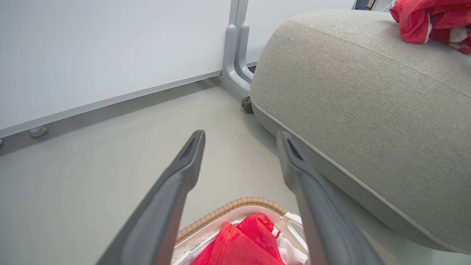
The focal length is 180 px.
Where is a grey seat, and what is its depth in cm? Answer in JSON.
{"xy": [368, 110], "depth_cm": 29.9}
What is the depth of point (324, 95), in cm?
34.2
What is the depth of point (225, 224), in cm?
25.1
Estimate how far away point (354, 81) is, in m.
0.30
